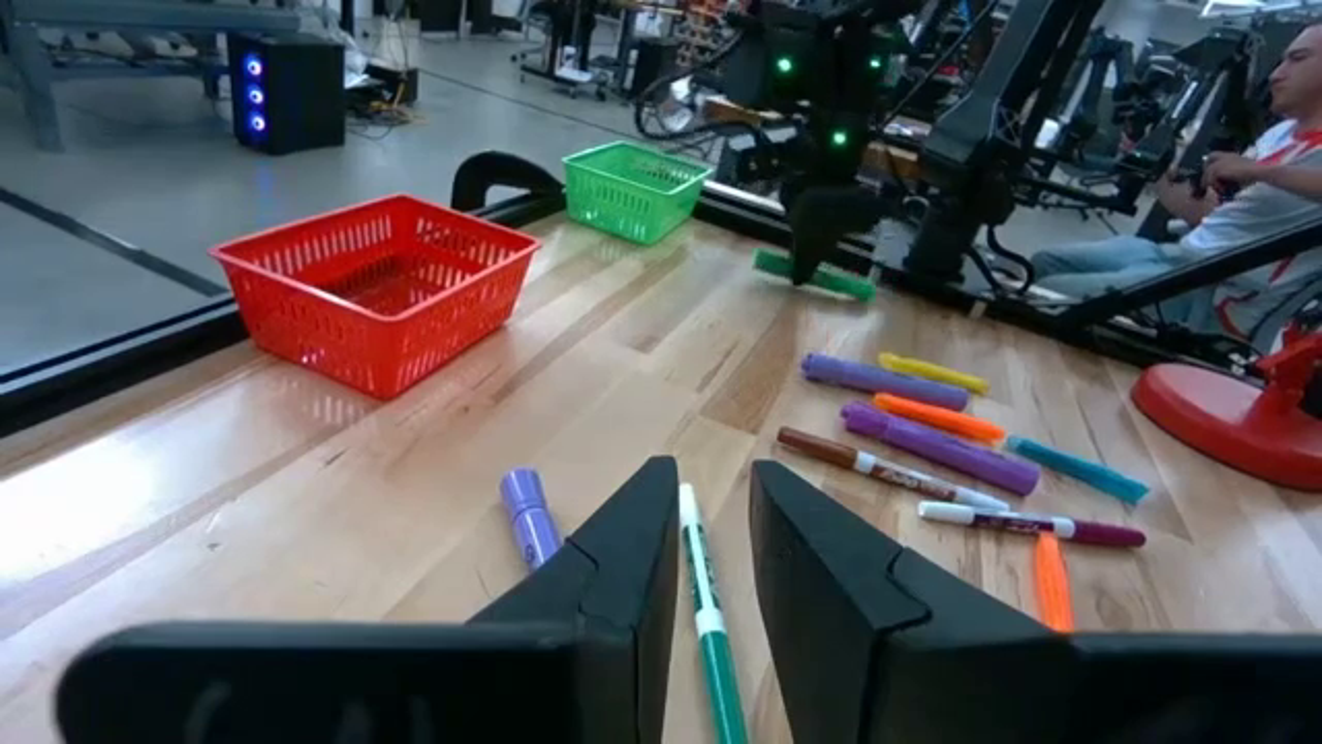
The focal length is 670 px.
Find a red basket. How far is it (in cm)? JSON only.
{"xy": [374, 286], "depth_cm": 44.6}
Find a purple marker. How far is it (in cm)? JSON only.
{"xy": [870, 422], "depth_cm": 42.2}
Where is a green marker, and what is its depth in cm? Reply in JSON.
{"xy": [717, 660], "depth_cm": 24.5}
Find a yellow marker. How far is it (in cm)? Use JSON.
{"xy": [901, 364], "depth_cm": 52.5}
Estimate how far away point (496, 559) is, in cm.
27.7
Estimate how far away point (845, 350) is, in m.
0.543
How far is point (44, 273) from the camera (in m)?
1.980
